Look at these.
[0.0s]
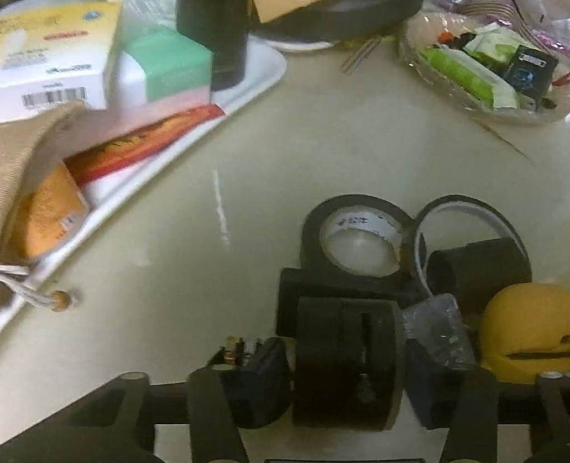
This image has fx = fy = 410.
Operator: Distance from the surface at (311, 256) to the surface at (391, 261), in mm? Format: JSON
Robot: {"answer_mm": 55}
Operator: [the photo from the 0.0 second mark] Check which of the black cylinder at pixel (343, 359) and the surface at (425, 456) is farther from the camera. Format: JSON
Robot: {"answer": "surface at (425, 456)"}
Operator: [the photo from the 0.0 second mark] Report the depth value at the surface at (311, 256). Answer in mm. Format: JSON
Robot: {"answer_mm": 221}
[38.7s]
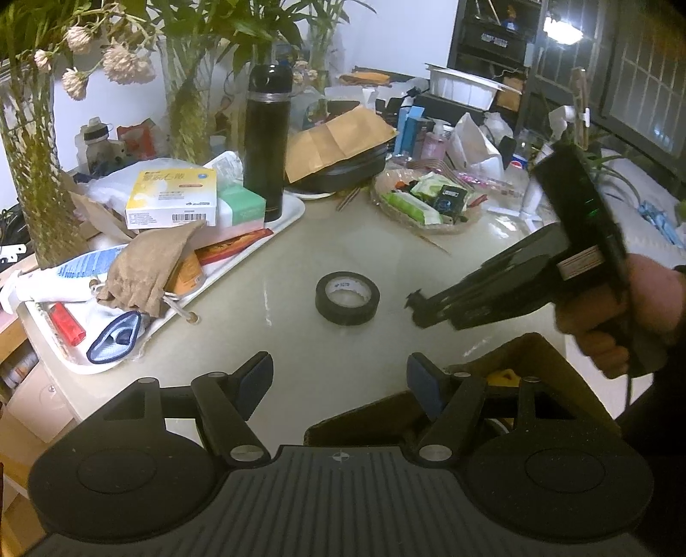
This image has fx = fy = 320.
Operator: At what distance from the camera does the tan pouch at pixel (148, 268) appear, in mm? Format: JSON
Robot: {"answer_mm": 271}
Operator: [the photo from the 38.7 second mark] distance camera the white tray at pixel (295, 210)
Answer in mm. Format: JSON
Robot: {"answer_mm": 509}
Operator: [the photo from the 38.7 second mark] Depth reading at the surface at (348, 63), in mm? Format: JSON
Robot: {"answer_mm": 1313}
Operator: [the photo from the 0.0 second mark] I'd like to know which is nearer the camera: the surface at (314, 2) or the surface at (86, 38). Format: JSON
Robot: {"answer": "surface at (86, 38)"}
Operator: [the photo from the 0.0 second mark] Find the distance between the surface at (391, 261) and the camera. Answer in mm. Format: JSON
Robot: {"answer_mm": 244}
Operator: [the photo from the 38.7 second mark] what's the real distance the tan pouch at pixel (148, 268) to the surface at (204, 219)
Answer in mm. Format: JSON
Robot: {"answer_mm": 96}
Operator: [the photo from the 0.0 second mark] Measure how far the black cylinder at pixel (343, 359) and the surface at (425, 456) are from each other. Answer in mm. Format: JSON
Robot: {"answer_mm": 85}
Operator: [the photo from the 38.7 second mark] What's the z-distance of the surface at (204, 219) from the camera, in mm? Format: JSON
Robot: {"answer_mm": 339}
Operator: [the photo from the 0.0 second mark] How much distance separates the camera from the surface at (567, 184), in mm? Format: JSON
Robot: {"answer_mm": 313}
